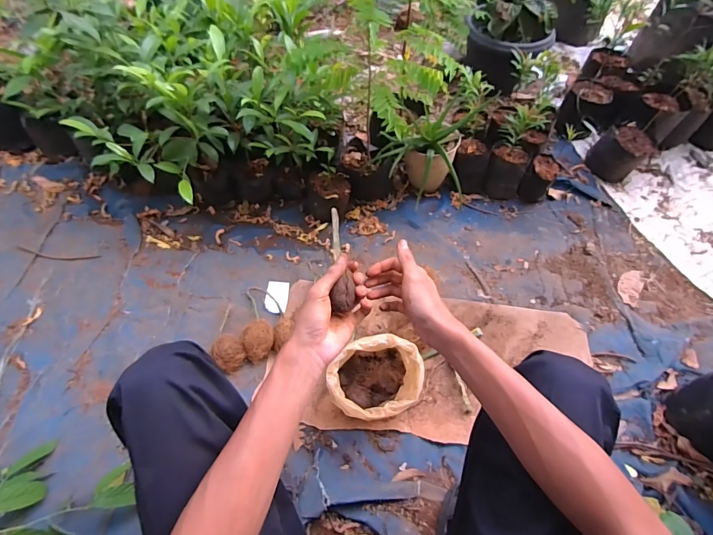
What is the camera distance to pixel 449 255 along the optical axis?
1140 mm

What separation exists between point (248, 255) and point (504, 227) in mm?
809

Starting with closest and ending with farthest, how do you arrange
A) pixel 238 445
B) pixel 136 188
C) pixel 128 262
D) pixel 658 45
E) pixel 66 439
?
pixel 238 445 < pixel 66 439 < pixel 128 262 < pixel 136 188 < pixel 658 45

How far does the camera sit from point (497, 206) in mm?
1257

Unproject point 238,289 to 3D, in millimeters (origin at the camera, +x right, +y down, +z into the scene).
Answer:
(-326, 61, 1044)

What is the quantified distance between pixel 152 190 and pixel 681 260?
5.556 ft

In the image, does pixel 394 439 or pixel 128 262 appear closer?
pixel 394 439

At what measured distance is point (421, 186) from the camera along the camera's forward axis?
113.6cm

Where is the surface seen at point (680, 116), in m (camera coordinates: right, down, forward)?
(1.052, -0.490, 1.224)

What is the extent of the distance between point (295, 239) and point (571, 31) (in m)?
1.802

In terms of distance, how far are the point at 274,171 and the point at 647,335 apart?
1.176m

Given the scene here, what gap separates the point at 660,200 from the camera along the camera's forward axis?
132.9cm

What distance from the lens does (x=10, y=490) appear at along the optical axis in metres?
0.677

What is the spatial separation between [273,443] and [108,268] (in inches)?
36.89

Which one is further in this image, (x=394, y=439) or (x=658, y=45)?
(x=658, y=45)

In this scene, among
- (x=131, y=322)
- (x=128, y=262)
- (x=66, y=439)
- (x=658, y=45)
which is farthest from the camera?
(x=658, y=45)

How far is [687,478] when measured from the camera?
31.61 inches

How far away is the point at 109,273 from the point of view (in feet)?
3.502

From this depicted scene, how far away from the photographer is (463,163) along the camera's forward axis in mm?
1223

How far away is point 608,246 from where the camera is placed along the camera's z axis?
3.943ft

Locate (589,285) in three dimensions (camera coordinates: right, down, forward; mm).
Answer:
(687, 52, 1114)

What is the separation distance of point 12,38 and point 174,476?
211.0 cm
